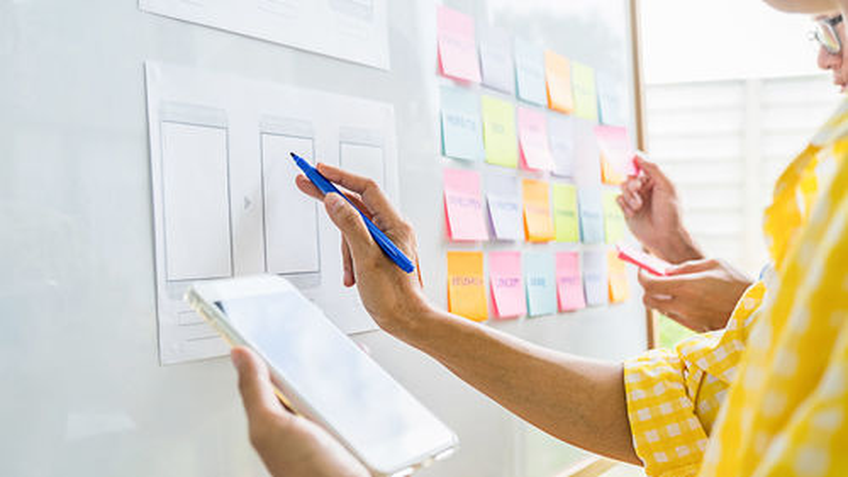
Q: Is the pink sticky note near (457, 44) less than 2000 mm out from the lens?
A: Yep.
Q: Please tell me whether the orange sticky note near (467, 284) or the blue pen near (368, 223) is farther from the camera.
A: The orange sticky note.
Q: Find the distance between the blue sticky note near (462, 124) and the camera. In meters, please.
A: 1.04 m.
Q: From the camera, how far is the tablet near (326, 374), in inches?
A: 30 in.
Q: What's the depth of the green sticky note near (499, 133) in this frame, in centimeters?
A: 110 cm.
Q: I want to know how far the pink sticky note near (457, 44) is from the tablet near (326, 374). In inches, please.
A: 17 in.
